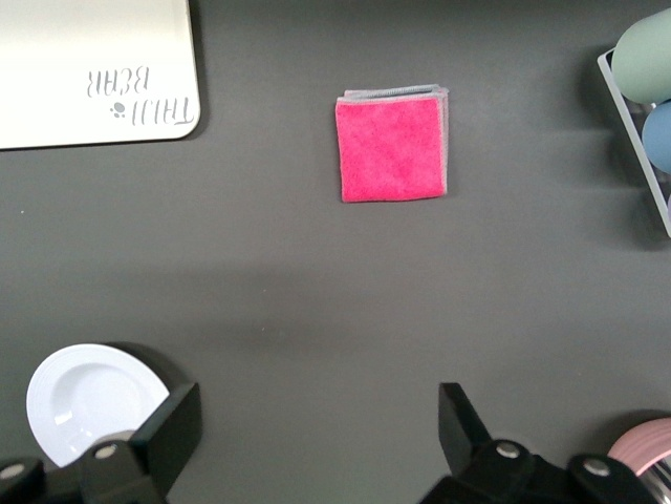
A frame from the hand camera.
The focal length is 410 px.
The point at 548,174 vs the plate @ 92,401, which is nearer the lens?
The point at 548,174

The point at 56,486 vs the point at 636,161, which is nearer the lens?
The point at 56,486

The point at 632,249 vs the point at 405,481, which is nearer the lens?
The point at 632,249

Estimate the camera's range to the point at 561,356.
50.1 cm

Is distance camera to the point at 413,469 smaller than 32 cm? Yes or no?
No

